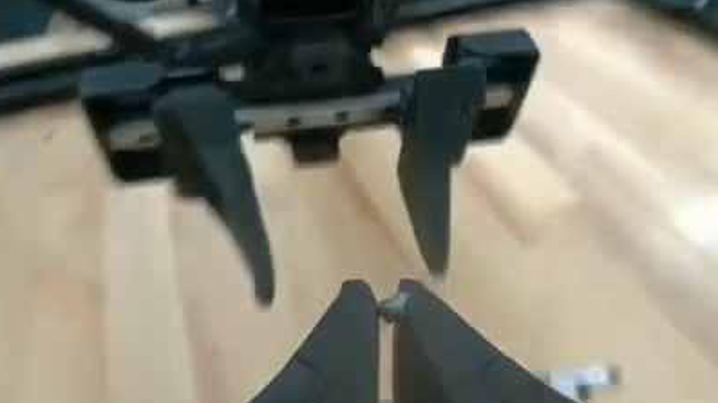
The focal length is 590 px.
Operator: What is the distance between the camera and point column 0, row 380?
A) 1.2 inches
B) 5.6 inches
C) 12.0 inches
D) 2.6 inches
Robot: C
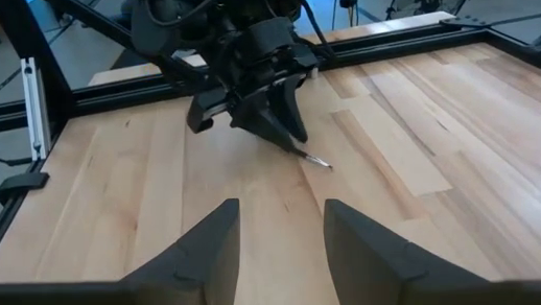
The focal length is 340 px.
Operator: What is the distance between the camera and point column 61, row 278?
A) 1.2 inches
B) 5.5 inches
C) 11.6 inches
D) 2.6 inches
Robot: C
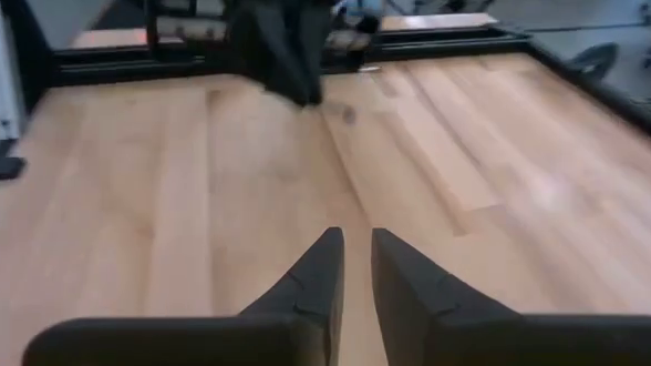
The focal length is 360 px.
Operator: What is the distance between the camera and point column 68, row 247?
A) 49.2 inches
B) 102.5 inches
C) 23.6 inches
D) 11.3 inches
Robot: D
